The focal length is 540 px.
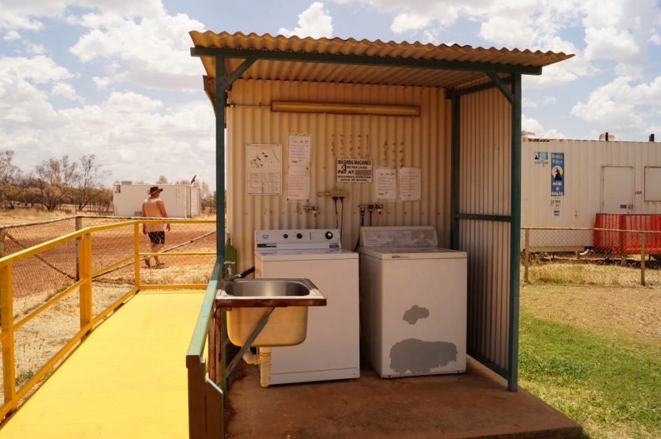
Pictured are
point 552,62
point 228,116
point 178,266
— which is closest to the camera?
point 552,62

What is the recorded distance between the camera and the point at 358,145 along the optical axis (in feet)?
19.0

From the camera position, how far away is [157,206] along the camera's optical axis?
11.1 metres

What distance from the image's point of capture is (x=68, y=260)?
45.1ft

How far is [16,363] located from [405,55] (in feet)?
15.9

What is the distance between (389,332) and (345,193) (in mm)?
1571

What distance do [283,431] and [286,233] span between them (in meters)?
1.98

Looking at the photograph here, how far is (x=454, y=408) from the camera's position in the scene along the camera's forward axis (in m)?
4.34

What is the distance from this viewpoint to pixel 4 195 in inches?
1368

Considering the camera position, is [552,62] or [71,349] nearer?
[552,62]

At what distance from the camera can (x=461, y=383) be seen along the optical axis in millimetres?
4887

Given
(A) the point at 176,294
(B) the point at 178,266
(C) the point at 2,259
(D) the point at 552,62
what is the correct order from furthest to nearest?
(B) the point at 178,266 → (A) the point at 176,294 → (D) the point at 552,62 → (C) the point at 2,259

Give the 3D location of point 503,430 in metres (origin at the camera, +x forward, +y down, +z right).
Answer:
(3.95, 1.54, 1.26)

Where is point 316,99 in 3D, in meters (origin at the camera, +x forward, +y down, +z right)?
(5.68, -1.26, -0.15)

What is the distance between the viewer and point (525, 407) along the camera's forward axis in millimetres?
4352

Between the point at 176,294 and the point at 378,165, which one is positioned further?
the point at 176,294

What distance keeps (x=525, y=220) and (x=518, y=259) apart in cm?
871

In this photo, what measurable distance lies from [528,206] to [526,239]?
3.14 meters

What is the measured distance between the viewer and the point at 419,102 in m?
5.93

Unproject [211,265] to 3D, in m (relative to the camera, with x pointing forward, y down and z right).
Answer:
(13.52, 1.15, -2.97)

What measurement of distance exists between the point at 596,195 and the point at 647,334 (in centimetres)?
735

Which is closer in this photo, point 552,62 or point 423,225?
point 552,62

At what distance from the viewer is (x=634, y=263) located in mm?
12625
